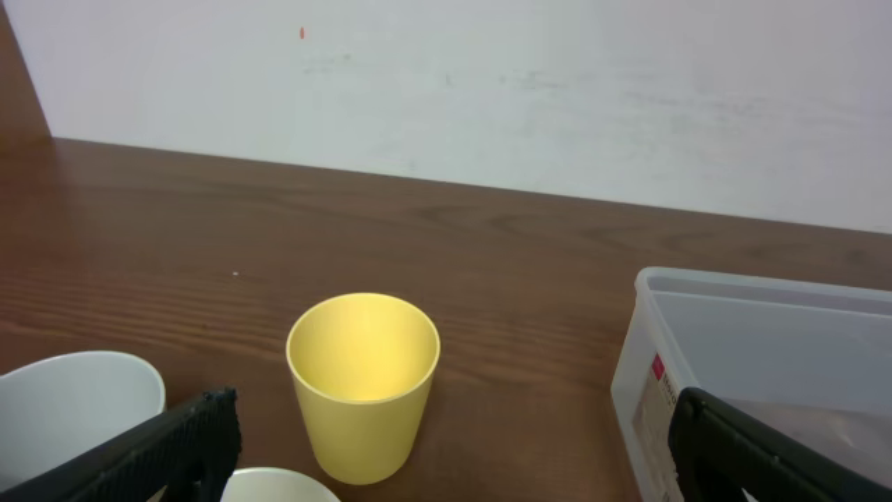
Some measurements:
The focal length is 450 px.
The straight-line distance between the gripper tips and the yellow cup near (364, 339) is 17cm.
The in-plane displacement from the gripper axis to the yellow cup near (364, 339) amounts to 5cm left and 9cm down.
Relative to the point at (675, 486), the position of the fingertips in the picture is higher.
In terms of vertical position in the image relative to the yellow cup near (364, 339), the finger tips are further down.
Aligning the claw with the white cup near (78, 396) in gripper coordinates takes 17cm left and 7cm down.
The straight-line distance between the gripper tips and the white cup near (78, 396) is 20cm.
